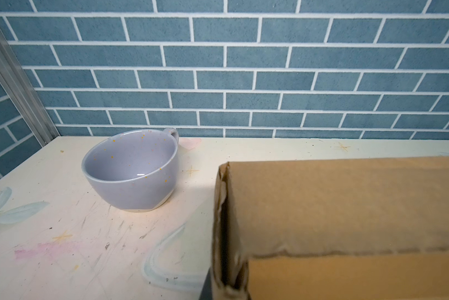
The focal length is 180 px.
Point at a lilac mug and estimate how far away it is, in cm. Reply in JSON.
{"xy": [129, 167], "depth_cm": 31.1}
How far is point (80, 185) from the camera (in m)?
0.320
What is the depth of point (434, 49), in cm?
36.3
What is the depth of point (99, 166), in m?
0.262
